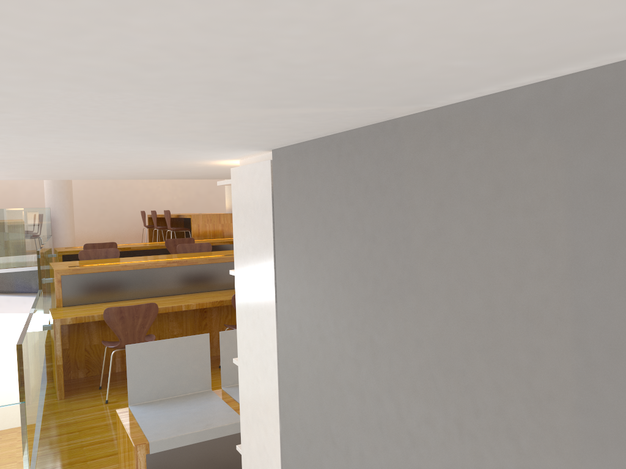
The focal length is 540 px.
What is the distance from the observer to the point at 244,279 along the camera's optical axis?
1.86 meters

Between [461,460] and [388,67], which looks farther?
[461,460]

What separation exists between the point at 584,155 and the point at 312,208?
766 millimetres

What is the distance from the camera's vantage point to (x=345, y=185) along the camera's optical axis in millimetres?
1252

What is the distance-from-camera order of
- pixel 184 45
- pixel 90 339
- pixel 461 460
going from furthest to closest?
pixel 90 339
pixel 461 460
pixel 184 45

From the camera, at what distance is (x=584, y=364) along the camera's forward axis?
2.42 ft

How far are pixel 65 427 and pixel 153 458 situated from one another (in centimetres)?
93

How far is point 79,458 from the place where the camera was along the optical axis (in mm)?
3048

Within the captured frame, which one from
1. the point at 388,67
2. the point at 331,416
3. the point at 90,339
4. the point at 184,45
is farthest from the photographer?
the point at 90,339

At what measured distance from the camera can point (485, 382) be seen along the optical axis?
2.95 feet

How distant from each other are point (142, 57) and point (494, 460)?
80 cm

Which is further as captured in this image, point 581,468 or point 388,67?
point 581,468

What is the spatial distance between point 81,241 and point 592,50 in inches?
447

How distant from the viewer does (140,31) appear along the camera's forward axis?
20.0 inches

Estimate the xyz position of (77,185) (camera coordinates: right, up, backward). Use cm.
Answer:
(-467, 98, -1076)

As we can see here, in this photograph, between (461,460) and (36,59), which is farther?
(461,460)

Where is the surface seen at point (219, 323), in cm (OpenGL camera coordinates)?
(-88, -84, -509)

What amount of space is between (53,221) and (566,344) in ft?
30.7

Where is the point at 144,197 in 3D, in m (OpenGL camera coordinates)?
(-3.54, 0.78, -11.39)

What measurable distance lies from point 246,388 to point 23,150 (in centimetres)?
104

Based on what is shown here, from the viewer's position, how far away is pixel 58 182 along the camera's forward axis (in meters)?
8.88

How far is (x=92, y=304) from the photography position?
457 cm

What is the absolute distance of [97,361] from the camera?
181 inches
